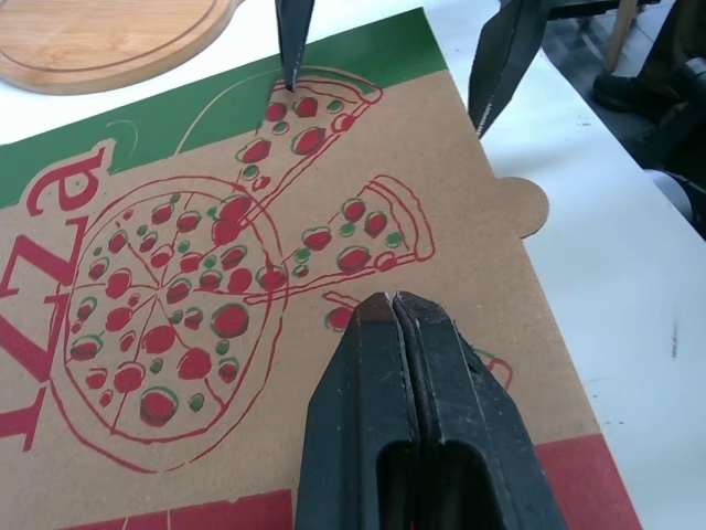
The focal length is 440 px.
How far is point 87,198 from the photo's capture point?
165 mm

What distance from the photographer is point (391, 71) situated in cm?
15.5

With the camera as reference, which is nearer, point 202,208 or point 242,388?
point 242,388

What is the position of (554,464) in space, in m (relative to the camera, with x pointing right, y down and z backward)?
(0.038, 0.037, -0.081)

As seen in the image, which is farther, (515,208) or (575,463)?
(515,208)

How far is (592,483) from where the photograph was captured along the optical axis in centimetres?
7.8

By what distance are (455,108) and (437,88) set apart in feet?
0.040

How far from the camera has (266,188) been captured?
14.2 cm

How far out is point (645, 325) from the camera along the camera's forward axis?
0.411ft

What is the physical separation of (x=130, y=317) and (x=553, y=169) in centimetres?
15.8

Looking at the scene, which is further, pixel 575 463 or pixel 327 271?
pixel 327 271

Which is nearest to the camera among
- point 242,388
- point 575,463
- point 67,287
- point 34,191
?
point 575,463

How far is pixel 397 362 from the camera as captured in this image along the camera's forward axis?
7.0cm

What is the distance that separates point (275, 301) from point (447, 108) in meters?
0.081

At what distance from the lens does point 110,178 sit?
0.548 feet

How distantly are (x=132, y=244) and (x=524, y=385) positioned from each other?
12.7cm

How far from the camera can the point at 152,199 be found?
0.507ft

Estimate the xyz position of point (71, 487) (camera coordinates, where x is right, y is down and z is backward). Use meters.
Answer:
(-0.070, 0.055, -0.106)

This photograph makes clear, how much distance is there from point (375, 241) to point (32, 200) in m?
0.146

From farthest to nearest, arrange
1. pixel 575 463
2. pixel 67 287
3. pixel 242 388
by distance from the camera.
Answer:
pixel 67 287 → pixel 242 388 → pixel 575 463

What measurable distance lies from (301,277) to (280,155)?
0.051m

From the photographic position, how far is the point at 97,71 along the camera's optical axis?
0.841ft

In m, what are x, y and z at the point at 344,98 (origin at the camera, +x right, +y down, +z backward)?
(-0.003, -0.059, -0.154)
